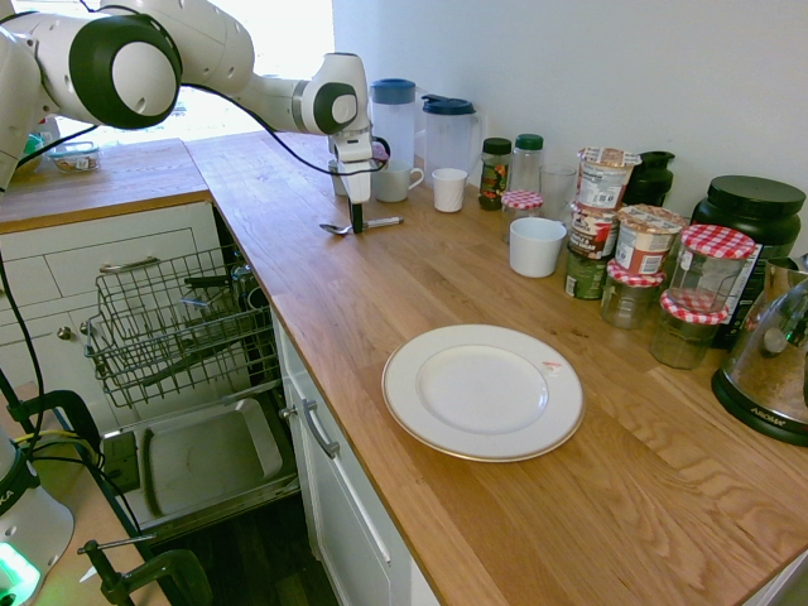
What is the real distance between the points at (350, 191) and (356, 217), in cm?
10.7
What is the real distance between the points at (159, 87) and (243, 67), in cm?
17.6
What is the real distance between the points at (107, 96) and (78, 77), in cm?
2.8
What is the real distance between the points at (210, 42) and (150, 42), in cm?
12.2
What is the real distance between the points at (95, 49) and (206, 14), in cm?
17.6
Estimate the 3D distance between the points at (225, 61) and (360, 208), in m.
0.431
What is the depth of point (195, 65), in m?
0.590
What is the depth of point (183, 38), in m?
0.558
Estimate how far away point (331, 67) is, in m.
0.838
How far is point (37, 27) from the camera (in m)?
0.474
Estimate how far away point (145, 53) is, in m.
0.471
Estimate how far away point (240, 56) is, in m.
0.625
